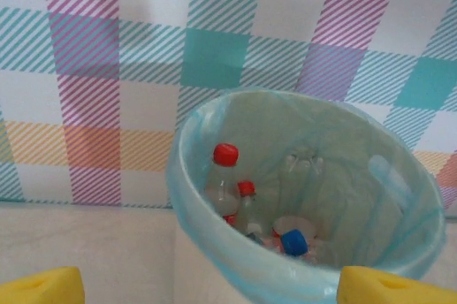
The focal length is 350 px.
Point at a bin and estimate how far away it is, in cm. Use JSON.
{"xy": [270, 303], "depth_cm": 26.5}
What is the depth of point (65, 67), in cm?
48.2
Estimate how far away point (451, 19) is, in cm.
47.8
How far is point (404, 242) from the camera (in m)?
0.340
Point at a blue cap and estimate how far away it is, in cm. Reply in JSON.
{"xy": [294, 243], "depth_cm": 41.6}
